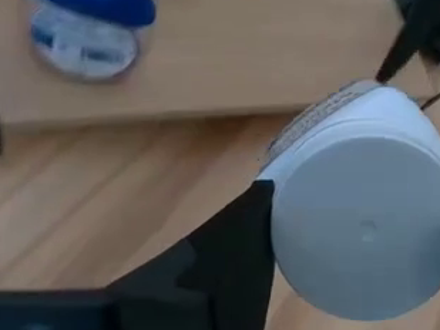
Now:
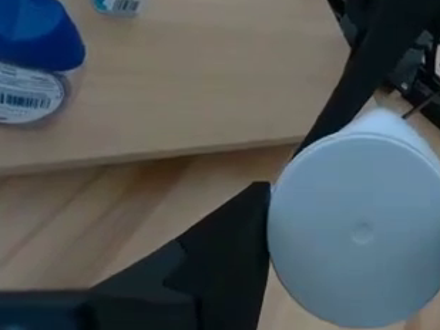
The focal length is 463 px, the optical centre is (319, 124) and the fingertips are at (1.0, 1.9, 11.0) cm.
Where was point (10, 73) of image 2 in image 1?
[91, 29]
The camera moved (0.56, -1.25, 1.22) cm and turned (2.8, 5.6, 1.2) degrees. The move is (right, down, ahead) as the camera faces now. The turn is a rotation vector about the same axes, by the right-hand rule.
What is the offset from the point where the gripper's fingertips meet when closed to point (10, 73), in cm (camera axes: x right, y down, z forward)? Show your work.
Match in image 1: (91, 29)
Lens distortion: small, but there's too little parallax to triangulate reliably
Depth by eye ≈ 24.3 cm
Right of the camera ≈ -16.4 cm
Down from the camera ≈ -2.8 cm
Offset = (right, down, depth) - fingertips = (-16.4, -2.8, 24.3) - (1.0, 1.9, 11.0) = (-17.4, -4.7, 13.3) cm
Between the fingers? no
